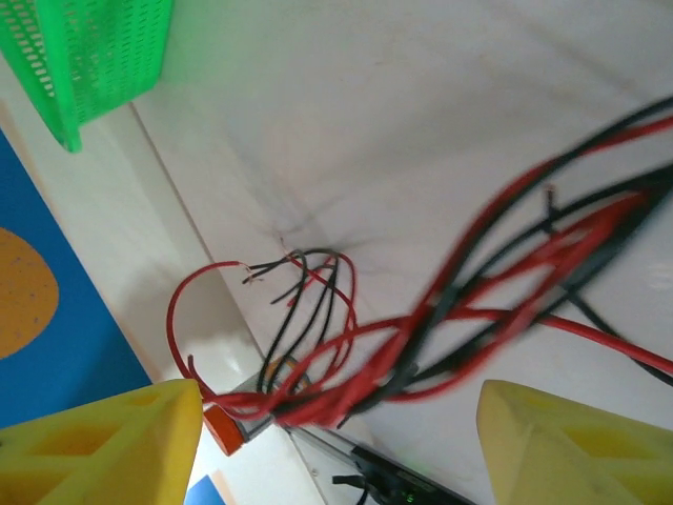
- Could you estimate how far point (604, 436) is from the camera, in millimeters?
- Estimated at 71 millimeters.
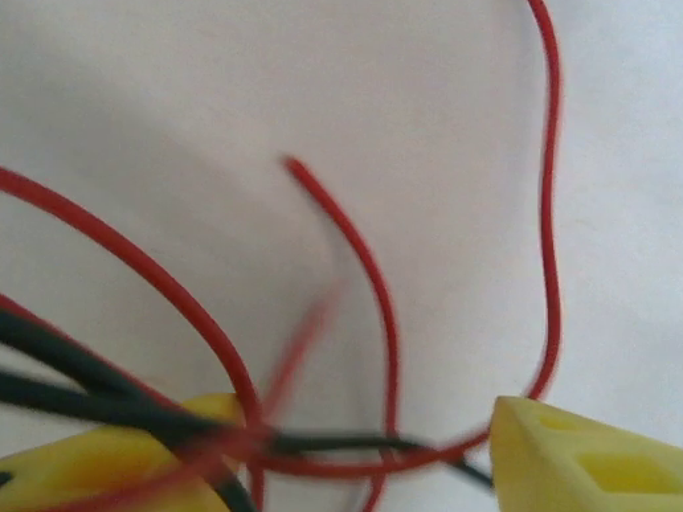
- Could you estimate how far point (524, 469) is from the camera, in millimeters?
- Estimated at 77 millimeters.
